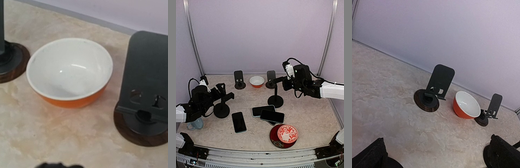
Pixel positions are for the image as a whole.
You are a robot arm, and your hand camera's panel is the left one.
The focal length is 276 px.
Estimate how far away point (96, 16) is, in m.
0.56
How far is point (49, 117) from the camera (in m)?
0.38
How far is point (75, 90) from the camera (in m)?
0.40
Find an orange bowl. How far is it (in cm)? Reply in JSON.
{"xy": [69, 72], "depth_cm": 41.2}
